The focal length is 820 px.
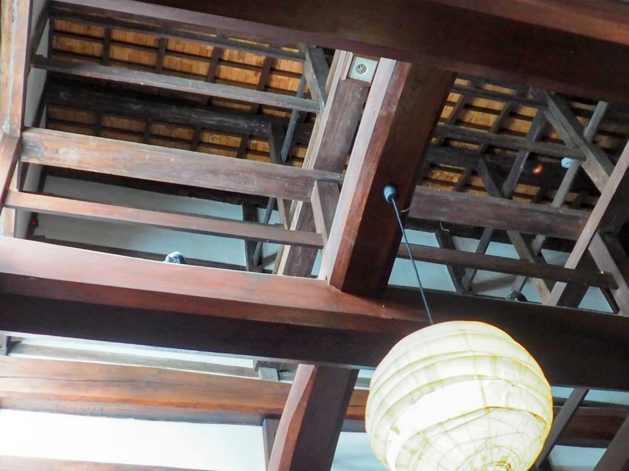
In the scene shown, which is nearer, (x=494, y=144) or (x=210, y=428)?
(x=210, y=428)

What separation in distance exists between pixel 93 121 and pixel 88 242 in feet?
3.71

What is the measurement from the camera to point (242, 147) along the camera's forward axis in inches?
311

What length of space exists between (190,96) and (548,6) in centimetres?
496

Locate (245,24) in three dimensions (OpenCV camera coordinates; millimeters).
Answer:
(-216, -659, 2682)

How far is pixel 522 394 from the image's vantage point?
2291mm

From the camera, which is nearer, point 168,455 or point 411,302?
point 411,302

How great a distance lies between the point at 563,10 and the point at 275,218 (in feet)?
18.5

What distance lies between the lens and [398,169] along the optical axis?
3185 mm

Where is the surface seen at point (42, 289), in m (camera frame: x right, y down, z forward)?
(-1.05, 0.22, 3.22)

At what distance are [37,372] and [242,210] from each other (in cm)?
387

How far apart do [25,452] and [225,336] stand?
185 cm

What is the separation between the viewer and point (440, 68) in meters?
2.94

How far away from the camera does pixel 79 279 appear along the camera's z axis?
10.8 ft

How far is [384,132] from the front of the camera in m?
3.14

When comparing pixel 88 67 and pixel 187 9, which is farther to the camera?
pixel 88 67

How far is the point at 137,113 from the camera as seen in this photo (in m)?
7.27

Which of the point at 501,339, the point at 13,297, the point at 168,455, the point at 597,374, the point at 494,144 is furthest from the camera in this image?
the point at 494,144

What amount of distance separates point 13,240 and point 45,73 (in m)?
3.83

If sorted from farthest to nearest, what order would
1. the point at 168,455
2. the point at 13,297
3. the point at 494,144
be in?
the point at 494,144 → the point at 168,455 → the point at 13,297

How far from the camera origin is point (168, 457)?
4.78 meters

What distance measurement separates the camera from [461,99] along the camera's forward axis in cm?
667

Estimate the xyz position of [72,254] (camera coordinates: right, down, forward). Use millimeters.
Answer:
(-994, 86, 3442)
